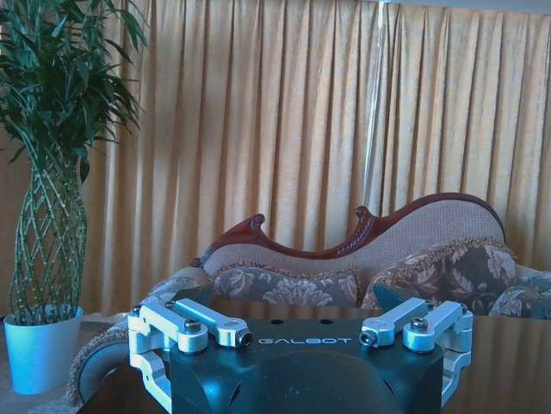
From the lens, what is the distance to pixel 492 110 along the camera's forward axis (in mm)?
2347

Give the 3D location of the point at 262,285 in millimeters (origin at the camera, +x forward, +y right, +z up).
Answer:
(1537, -67, -334)

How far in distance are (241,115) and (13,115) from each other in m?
1.251

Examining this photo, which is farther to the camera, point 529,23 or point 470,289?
point 529,23

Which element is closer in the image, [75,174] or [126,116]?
[75,174]

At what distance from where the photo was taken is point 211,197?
2.345 meters

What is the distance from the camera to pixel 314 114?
2.305 m

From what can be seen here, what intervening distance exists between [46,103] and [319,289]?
1.501m

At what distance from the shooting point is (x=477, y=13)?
2.316m

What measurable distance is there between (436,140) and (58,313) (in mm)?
2523

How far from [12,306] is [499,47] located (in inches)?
129.64

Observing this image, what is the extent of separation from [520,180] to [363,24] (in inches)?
61.03

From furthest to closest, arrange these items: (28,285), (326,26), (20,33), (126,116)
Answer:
(326,26)
(126,116)
(28,285)
(20,33)

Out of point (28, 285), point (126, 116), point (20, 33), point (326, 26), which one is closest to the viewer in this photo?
point (20, 33)

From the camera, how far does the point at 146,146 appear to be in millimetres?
2295

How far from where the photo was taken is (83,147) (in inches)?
64.63

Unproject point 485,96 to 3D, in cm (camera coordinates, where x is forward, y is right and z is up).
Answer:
(234.5, 145.0, 80.1)

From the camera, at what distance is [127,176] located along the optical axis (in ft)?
7.576

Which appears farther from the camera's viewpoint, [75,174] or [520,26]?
[520,26]

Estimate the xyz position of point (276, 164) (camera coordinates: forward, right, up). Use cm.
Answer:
(232.0, -0.1, 32.0)

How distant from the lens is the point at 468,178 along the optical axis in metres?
2.384

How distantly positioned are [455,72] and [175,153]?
6.616 feet

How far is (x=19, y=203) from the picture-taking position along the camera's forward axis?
2213mm
